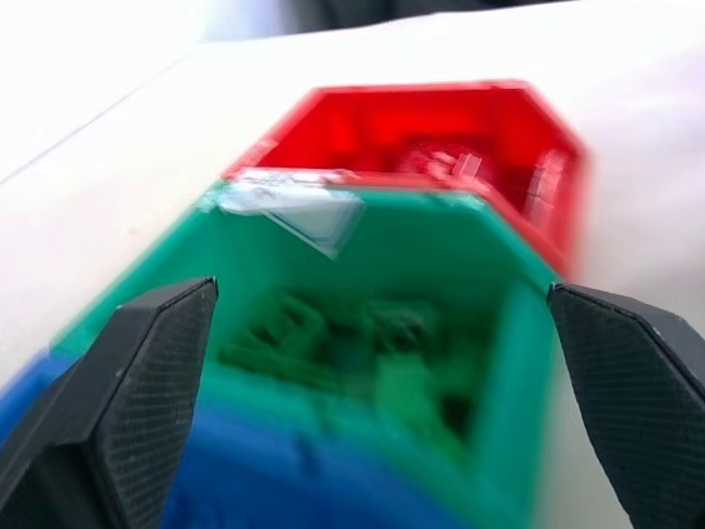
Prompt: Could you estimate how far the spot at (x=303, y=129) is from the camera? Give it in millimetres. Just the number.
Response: 314

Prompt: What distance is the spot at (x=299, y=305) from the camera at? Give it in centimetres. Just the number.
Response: 25.2

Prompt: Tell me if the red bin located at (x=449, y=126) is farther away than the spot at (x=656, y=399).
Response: Yep.

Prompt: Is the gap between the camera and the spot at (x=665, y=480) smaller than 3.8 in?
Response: Yep.

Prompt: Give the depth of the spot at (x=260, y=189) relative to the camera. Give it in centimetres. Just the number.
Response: 23.1

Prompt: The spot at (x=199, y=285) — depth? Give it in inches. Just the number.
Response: 3.8

